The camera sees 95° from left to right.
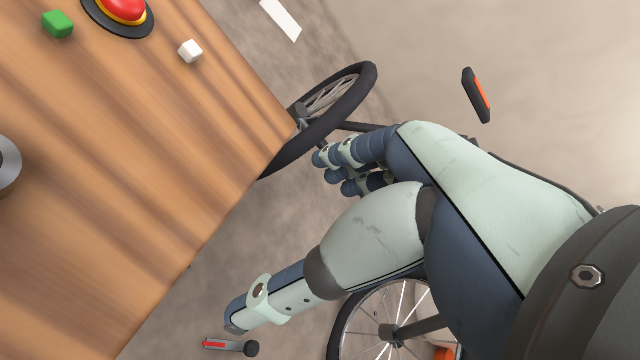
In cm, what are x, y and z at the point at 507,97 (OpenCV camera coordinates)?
(143.1, -62.9, 225.0)

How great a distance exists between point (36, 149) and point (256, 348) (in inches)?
42.97

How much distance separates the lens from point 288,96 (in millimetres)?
1731

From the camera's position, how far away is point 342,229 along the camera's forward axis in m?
0.09

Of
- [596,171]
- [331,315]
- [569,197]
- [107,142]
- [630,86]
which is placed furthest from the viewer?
[596,171]

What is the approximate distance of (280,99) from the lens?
1675 mm

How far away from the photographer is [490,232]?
0.196 feet

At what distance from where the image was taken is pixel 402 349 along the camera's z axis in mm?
1879

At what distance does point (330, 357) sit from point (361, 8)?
2.30 metres

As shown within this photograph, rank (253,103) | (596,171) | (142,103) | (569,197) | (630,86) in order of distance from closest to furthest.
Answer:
(569,197) < (142,103) < (253,103) < (630,86) < (596,171)

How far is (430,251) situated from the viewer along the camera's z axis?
71 millimetres

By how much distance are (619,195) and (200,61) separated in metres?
3.33

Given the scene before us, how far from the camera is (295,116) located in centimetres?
118.4

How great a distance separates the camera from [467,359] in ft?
3.36

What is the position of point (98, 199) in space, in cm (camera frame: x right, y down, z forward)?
(-19.6, 1.7, 26.0)

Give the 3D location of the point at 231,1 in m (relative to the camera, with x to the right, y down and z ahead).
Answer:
(-0.480, -0.968, 1.599)

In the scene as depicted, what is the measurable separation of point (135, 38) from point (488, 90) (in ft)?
8.24

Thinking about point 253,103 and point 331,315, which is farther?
point 331,315

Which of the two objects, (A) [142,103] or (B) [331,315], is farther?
(B) [331,315]

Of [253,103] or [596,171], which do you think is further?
[596,171]

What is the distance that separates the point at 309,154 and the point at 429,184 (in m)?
1.66

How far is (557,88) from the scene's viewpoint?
2091 millimetres

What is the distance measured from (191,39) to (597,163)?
10.032 feet
